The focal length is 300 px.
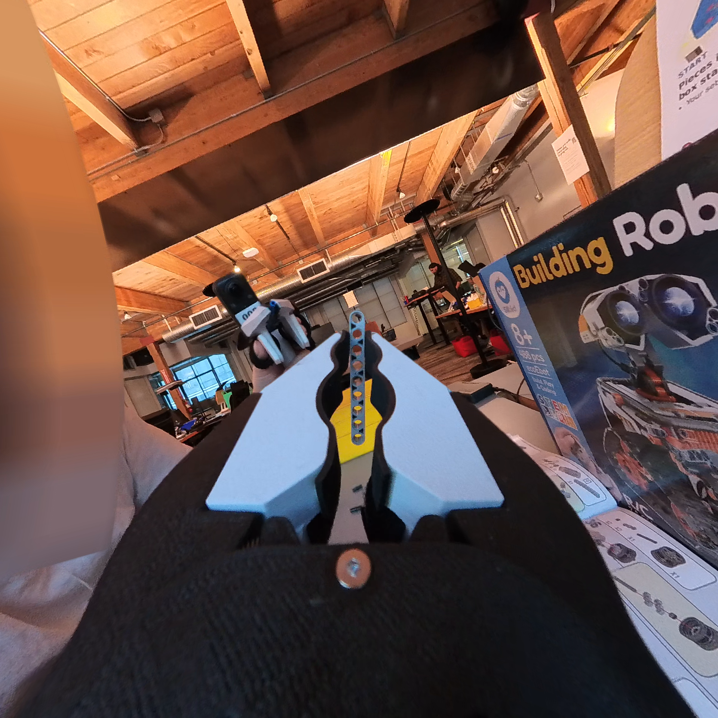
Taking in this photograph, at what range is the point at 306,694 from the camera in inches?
1.51

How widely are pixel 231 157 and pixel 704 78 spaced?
3.326 metres

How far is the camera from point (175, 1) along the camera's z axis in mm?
2012

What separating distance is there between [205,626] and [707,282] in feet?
0.586

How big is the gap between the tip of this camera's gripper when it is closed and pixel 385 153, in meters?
4.812

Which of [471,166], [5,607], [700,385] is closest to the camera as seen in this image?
[700,385]

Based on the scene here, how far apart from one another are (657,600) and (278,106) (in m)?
3.571

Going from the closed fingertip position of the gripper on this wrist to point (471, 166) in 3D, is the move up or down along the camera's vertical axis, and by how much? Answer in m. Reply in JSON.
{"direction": "up", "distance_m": 3.072}

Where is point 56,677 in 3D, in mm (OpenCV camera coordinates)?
(-43, 45, 43)

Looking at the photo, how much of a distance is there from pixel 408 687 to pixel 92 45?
3.481 metres

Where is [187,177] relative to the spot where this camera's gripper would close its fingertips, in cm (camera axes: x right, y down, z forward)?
(-156.7, -165.1, 260.9)

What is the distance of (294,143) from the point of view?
2.716 meters

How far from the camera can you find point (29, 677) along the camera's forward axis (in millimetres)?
257

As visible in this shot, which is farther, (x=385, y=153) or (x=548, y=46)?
(x=385, y=153)

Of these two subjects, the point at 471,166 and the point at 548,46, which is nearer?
the point at 548,46

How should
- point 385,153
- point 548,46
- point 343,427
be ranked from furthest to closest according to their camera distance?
point 385,153
point 548,46
point 343,427

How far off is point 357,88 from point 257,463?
3548 mm

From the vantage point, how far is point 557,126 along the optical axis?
2832mm

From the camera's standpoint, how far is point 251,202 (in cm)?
305.6

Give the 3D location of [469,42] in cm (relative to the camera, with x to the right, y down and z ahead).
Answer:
(96.2, -276.2, 263.2)

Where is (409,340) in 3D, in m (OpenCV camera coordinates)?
(0.298, -0.109, 1.773)

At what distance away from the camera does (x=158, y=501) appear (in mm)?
65

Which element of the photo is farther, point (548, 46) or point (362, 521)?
point (548, 46)

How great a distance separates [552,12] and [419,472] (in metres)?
4.409

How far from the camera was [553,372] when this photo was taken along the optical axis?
24.6 centimetres

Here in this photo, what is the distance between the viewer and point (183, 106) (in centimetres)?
267.0

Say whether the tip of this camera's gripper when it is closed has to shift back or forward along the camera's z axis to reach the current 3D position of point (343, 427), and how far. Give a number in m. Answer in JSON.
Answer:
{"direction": "forward", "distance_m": 0.416}
